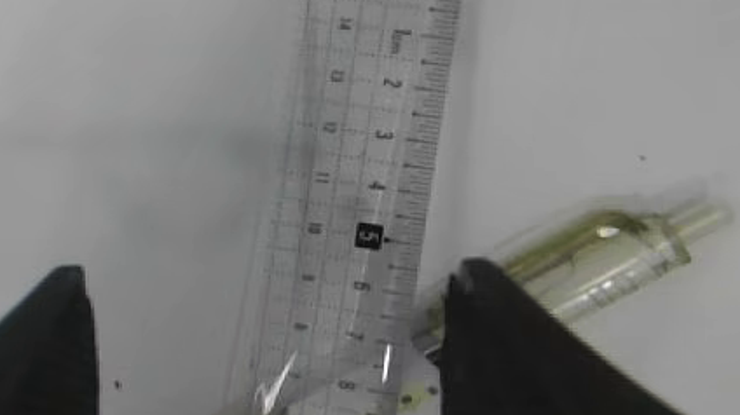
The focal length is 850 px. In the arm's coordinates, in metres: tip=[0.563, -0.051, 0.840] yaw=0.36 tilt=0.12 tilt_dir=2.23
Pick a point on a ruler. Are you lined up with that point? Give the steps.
Ruler: at (346, 224)
Going straight down, the gripper lands at: (270, 154)
Error right in the picture ≈ 0.015 m
Error up in the picture ≈ -0.013 m
Picture right, in the arm's axes = (cos(yaw), sin(yaw)) = (cos(0.36), sin(0.36)) = (0.936, 0.352)
Picture up, in the arm's axes = (-sin(yaw), cos(yaw)) = (-0.352, 0.936)
Move = error right × picture right + error up × picture up = 0.015 × (0.936, 0.352) + (-0.013) × (-0.352, 0.936) = (0.019, -0.007) m
New position = tip + move = (0.563, -0.051) + (0.019, -0.007) = (0.582, -0.058) m
Length of the move = √(0.019² + (-0.007)²) = 0.02025 m
Lined up (within 0.02 m)? 0.02025 ≥ 0.02, so no
